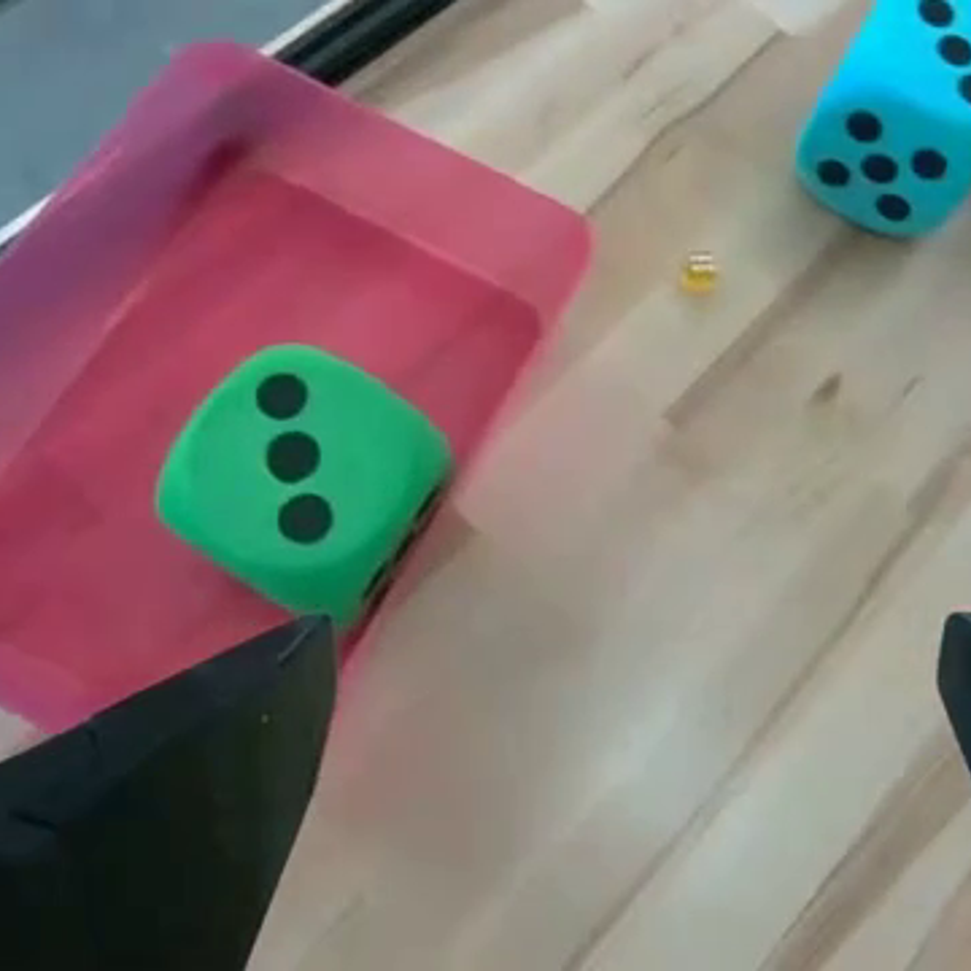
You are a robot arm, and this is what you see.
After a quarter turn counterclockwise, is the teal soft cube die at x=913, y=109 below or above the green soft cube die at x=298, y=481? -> above
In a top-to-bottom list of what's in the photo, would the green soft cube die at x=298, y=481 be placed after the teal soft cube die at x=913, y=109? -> yes
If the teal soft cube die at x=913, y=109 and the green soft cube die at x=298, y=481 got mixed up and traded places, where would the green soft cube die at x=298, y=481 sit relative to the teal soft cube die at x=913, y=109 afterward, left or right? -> right
